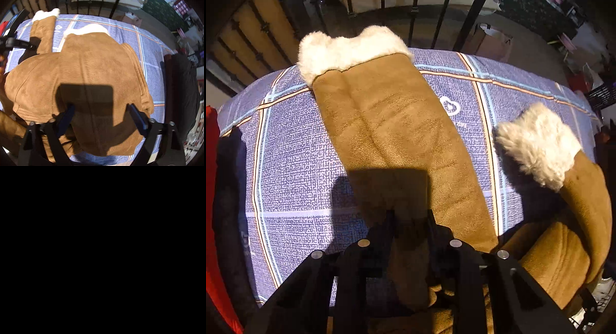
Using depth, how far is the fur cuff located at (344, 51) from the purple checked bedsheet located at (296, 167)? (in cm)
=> 14.5cm.
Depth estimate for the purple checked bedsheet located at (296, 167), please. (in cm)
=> 13.9cm.
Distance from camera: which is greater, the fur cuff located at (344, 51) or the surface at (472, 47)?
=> The surface at (472, 47).
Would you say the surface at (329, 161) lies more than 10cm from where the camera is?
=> Yes.
